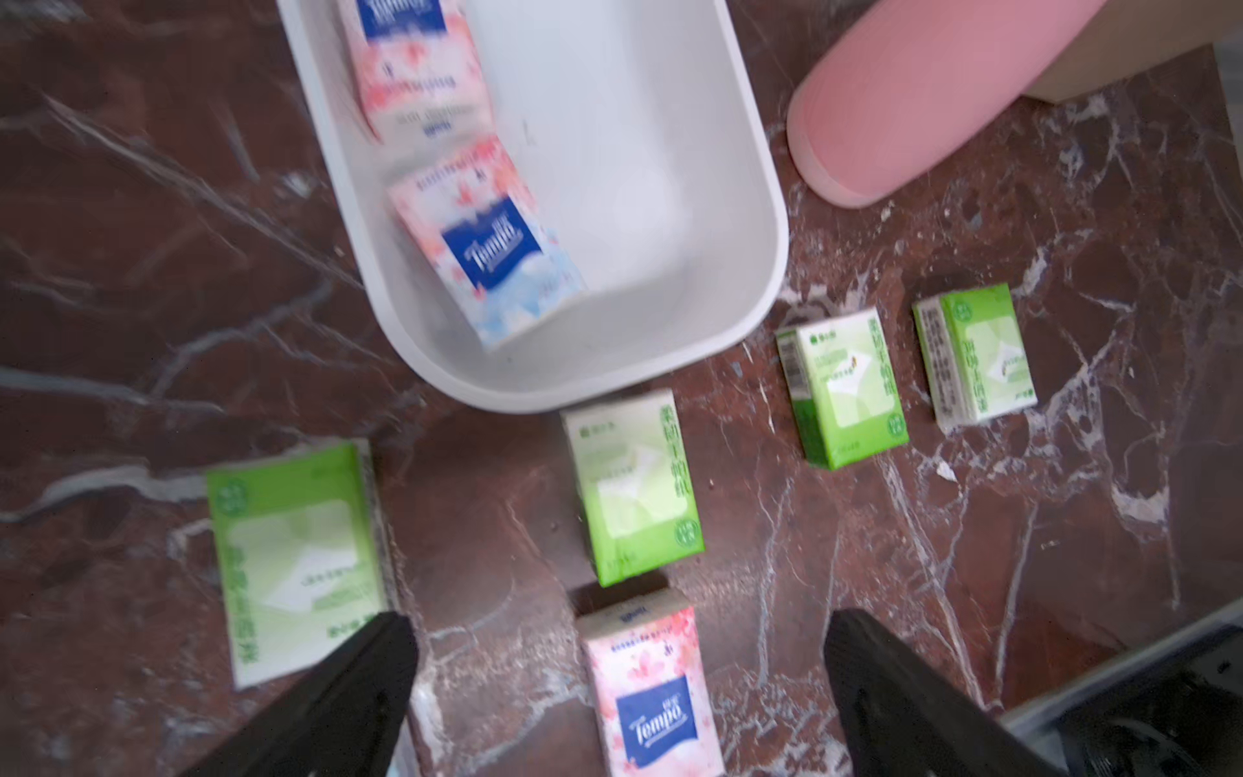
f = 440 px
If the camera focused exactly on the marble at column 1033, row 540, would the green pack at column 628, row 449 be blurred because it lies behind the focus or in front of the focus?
in front of the focus
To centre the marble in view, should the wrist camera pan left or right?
right
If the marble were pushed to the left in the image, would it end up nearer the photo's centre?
yes
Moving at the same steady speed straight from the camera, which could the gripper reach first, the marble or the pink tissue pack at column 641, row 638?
the pink tissue pack
